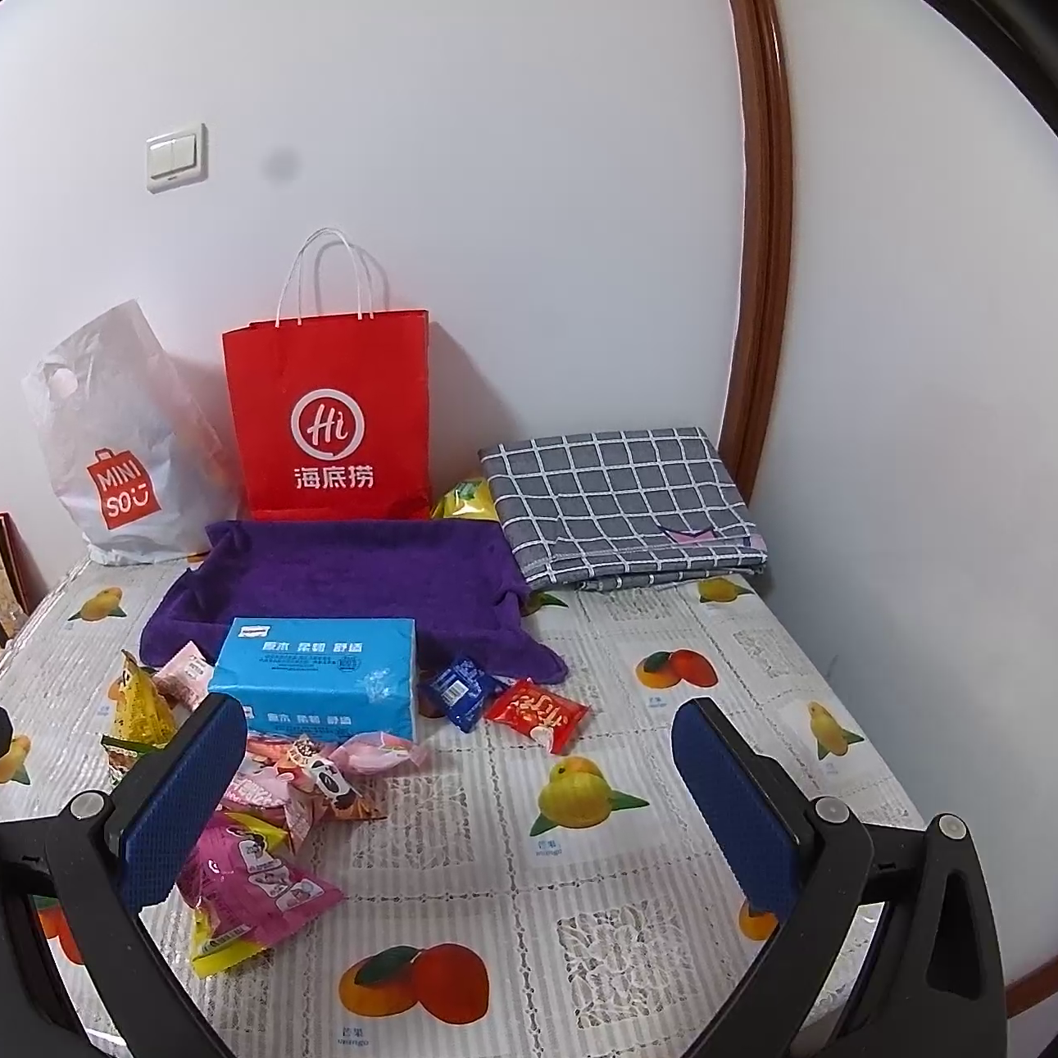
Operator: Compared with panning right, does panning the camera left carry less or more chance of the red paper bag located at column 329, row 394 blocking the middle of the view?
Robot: more
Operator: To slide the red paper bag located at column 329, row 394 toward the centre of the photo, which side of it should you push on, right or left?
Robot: left
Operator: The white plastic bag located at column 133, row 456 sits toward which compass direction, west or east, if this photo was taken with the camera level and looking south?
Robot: east
